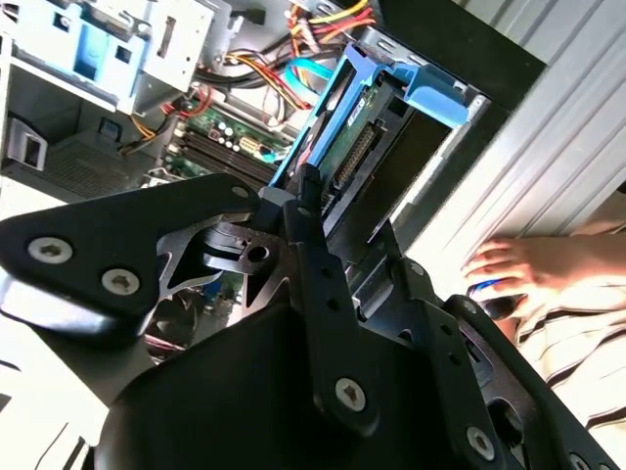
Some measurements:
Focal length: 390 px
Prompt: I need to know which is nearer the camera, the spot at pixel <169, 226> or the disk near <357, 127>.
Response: the spot at pixel <169, 226>

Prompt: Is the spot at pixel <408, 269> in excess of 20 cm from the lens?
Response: nope

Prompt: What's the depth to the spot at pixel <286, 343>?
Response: 7.7 cm

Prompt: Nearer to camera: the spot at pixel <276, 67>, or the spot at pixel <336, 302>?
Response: the spot at pixel <336, 302>

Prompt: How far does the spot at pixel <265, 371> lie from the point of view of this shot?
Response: 7.0 cm

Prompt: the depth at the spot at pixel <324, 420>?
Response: 6.1 cm

